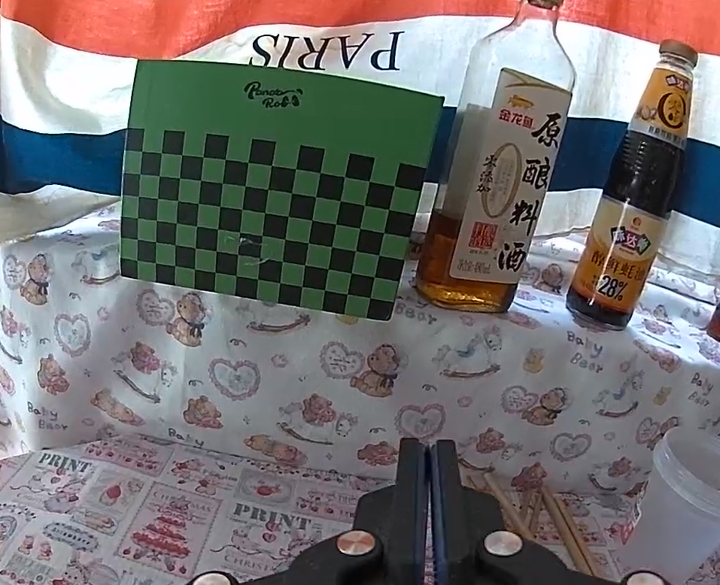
camera proximity pixel <587, 344> vs the green checkered board at <272, 199> = green checkered board at <272, 199>
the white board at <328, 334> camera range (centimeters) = white board not visible
